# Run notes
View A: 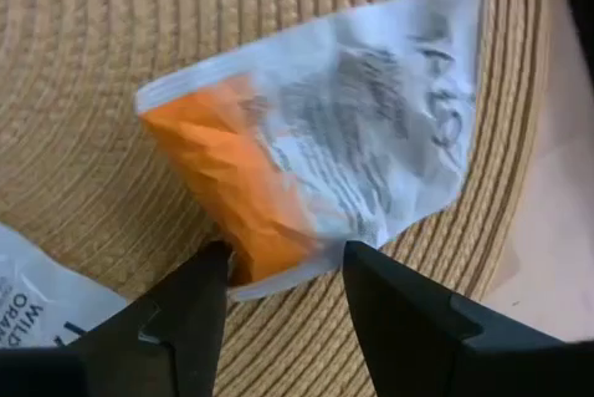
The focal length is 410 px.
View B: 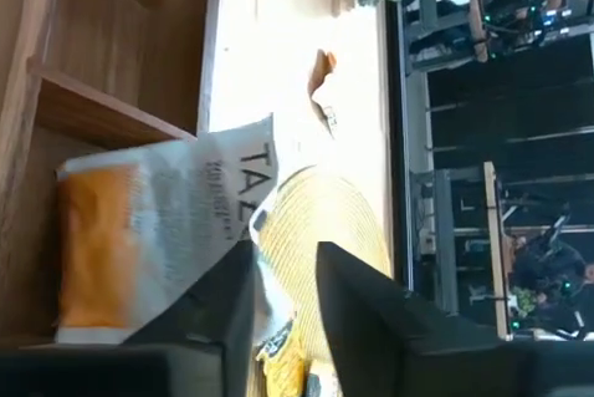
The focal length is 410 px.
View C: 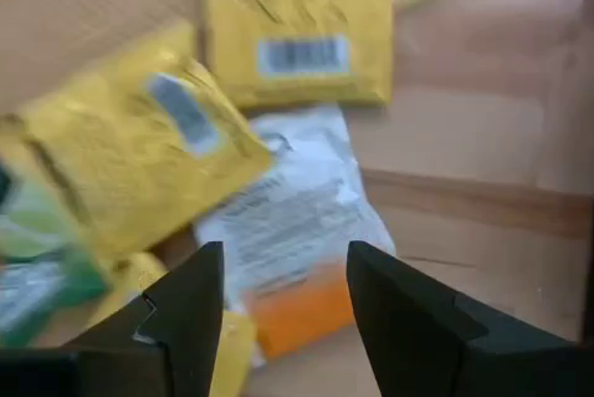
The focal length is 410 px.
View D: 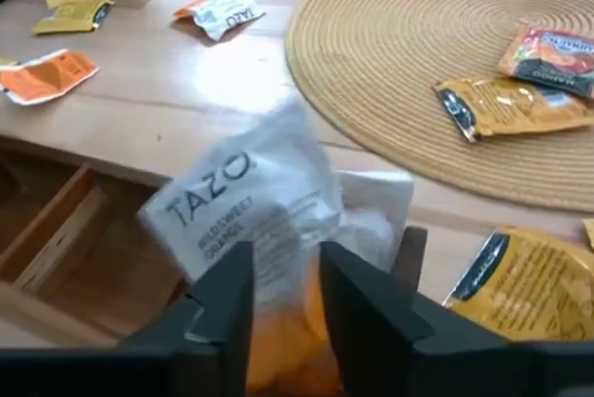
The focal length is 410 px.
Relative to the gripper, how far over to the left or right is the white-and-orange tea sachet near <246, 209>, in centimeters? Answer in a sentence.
The sideways correction needed to align the end effector with the white-and-orange tea sachet near <246, 209> is 1.3 cm to the left.
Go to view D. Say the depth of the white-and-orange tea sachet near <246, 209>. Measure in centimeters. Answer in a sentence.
The white-and-orange tea sachet near <246, 209> has a depth from the camera of 11.4 cm.
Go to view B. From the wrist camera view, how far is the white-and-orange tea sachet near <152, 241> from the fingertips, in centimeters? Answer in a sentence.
The distance separating the white-and-orange tea sachet near <152, 241> from the fingertips is 4.7 cm.
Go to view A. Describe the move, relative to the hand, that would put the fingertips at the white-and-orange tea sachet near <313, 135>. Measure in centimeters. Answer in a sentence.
In the end effector's own frame, reaching the white-and-orange tea sachet near <313, 135> takes a move of 0.4 cm to the right, 3.3 cm up and 0.7 cm forward.
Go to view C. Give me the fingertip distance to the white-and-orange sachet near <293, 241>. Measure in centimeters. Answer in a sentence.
From the fingertips, the distance to the white-and-orange sachet near <293, 241> comes to 3.7 cm.
